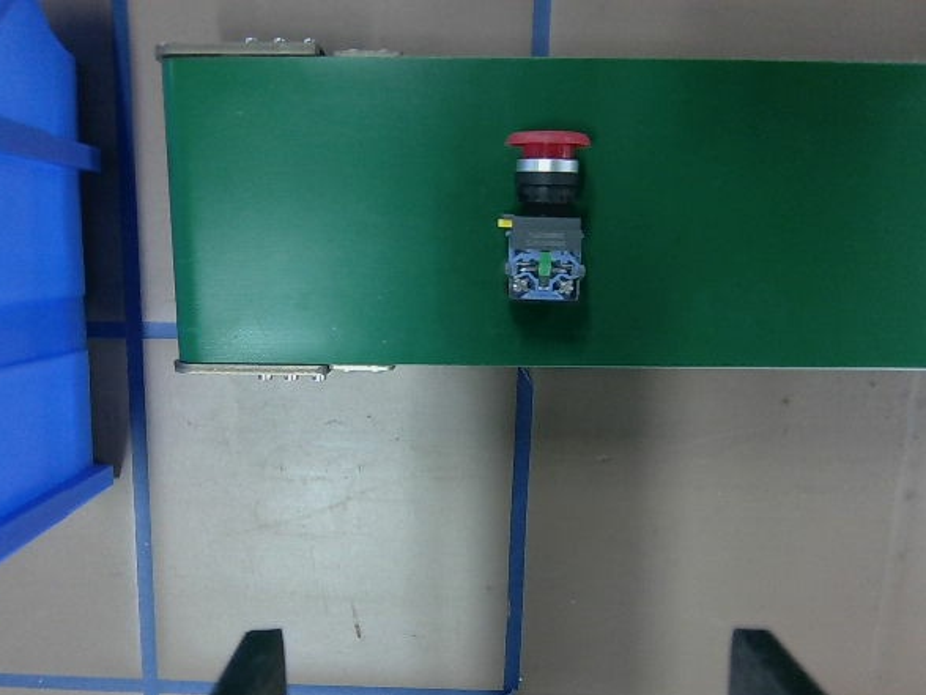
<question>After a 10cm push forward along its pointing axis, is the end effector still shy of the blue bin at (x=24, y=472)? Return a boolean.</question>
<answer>true</answer>
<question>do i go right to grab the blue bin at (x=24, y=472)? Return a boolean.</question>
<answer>false</answer>
